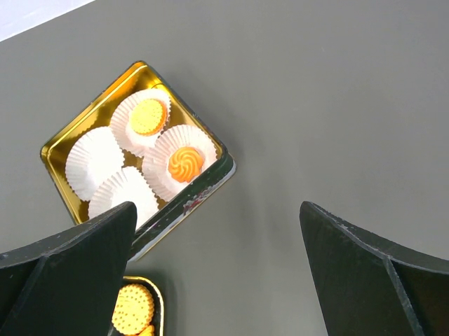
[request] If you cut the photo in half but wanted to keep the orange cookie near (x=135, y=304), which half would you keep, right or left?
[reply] left
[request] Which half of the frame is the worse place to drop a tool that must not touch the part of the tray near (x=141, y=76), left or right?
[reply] left
